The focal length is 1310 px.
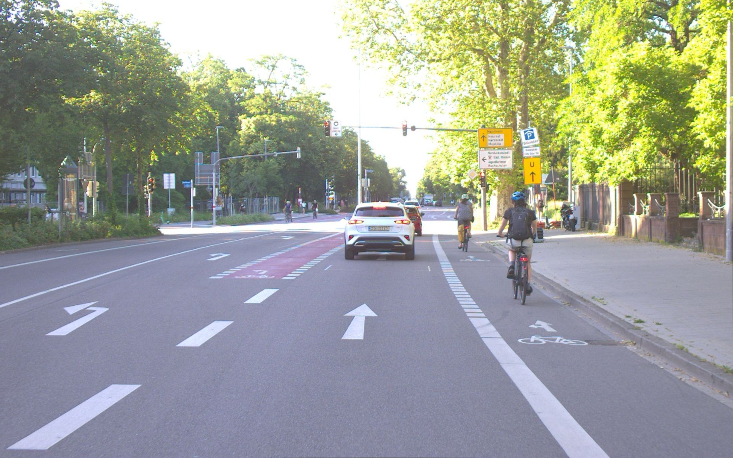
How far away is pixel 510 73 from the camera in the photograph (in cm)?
7288

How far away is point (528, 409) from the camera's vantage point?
33.1ft

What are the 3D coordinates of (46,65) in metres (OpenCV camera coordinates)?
(-10.36, -5.14, 42.69)

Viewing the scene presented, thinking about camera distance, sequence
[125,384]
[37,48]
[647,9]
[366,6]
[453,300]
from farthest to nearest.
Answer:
[366,6], [647,9], [37,48], [453,300], [125,384]

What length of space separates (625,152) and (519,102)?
26.2 m

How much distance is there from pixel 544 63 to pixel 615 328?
57.0 metres

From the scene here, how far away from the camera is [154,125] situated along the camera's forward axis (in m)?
60.8

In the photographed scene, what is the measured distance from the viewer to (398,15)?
250 ft

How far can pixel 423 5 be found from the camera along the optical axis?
65.0 metres

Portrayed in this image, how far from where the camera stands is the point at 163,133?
60707mm

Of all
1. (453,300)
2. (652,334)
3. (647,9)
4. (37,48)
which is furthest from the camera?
(647,9)

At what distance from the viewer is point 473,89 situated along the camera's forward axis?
75.1 metres

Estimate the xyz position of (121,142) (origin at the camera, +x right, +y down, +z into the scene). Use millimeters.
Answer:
(-11519, -3871, 62158)

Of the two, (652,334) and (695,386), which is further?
(652,334)

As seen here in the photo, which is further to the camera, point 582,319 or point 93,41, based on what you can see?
point 93,41

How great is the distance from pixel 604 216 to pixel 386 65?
61.4 feet

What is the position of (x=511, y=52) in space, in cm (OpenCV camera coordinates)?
(819, -953, 7300)

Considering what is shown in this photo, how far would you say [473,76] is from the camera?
75.4 meters

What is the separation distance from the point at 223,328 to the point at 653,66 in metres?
27.2

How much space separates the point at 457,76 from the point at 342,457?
222ft

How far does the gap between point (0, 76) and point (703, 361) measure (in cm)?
3305

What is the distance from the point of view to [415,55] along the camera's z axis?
6964cm

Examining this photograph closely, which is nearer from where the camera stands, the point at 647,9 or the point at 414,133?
the point at 647,9
